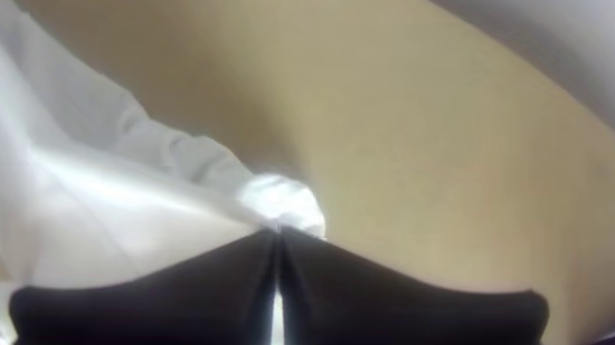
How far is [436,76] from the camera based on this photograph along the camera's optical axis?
264mm

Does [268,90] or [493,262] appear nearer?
[493,262]

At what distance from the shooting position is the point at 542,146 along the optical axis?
9.60 inches

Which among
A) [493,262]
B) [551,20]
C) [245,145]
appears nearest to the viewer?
[493,262]

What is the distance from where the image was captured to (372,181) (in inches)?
9.93

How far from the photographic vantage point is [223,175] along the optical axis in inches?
9.00

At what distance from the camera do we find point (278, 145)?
0.867ft

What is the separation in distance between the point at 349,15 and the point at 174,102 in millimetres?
153

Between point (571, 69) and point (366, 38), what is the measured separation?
28.1cm

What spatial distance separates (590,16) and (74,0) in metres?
0.537

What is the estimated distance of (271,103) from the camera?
27.2cm

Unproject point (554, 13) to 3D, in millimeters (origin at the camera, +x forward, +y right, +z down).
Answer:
(318, 264, -158)

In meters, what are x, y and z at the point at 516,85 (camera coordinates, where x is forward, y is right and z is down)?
(0.256, 0.160, -0.062)

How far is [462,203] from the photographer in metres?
0.243

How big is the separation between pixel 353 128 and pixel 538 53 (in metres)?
0.292

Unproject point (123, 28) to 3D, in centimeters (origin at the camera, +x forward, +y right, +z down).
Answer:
(30.4, -16.7, -13.0)

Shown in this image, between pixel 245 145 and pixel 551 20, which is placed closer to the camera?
pixel 245 145

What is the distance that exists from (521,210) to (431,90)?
10.8cm

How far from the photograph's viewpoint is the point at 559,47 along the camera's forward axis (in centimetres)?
34.8

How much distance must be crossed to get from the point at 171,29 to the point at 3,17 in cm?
26.0

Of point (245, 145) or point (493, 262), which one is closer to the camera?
point (493, 262)

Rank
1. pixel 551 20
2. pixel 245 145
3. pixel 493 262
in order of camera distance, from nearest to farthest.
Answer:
pixel 493 262 → pixel 245 145 → pixel 551 20

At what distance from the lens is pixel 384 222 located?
245 millimetres
